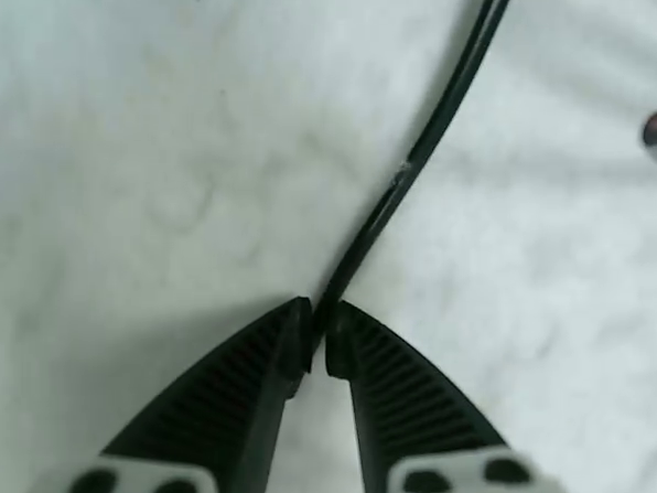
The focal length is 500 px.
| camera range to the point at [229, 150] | 4 inches. |
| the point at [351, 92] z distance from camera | 4 inches. |
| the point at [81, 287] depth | 5 inches. |
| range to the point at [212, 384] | 4 inches. |
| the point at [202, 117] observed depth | 4 inches. |
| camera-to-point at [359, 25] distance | 4 inches. |
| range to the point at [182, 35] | 4 inches. |
